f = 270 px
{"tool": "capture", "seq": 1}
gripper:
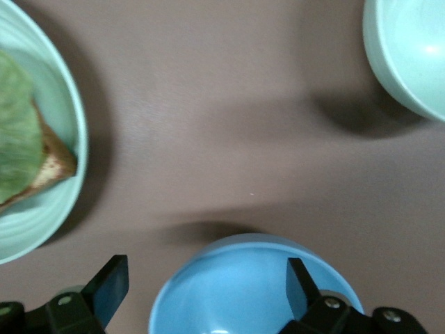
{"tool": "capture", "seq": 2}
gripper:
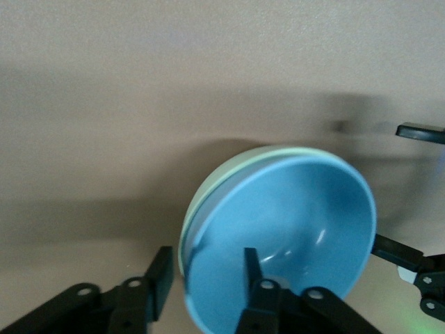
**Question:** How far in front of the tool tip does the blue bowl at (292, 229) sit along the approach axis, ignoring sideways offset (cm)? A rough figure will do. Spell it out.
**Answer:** Six centimetres.

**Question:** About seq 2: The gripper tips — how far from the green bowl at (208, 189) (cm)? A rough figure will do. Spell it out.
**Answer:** Five centimetres.

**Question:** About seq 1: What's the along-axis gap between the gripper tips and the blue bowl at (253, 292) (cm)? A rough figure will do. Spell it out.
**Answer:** Four centimetres.

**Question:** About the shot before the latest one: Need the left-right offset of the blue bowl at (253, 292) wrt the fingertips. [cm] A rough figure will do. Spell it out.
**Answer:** Three centimetres to the right.

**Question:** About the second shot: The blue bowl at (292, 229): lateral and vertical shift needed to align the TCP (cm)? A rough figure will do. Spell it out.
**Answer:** Seven centimetres to the right and one centimetre up.

